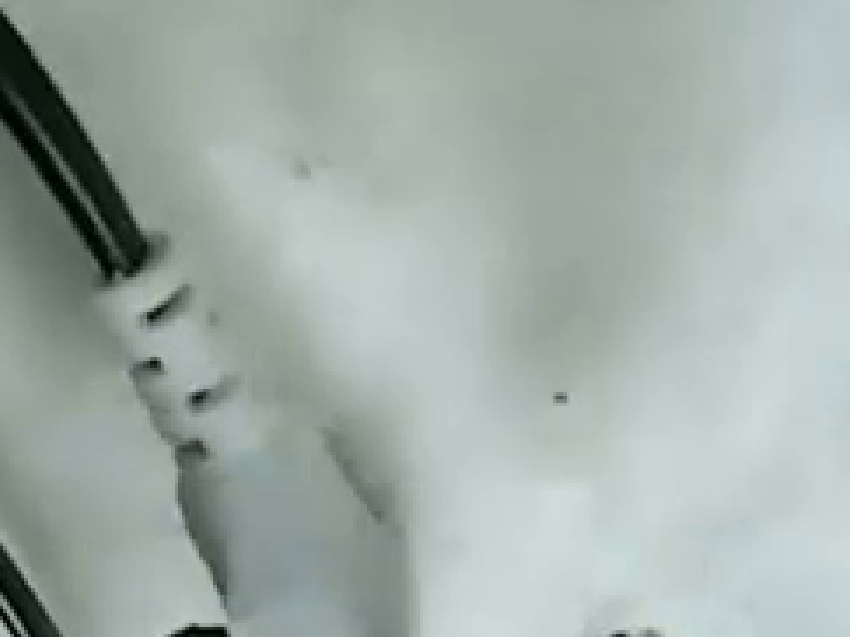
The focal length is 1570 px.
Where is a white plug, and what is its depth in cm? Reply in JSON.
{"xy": [306, 568], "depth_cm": 12.5}
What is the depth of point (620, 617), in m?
0.145
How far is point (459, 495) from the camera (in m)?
0.139
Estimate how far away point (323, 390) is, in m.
0.135
